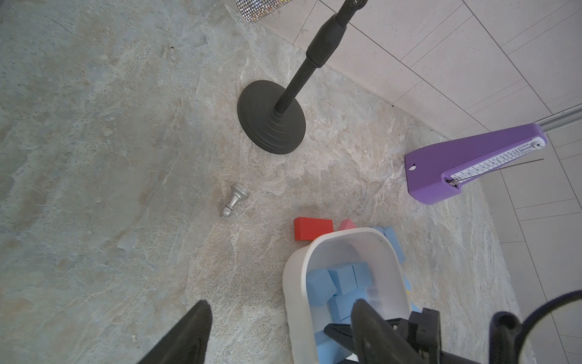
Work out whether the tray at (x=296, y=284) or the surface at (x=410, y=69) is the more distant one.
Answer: The surface at (x=410, y=69).
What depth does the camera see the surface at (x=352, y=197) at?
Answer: 0.355 m.
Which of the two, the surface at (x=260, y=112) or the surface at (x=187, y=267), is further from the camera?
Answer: The surface at (x=260, y=112).
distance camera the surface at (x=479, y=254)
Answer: 0.543 m.
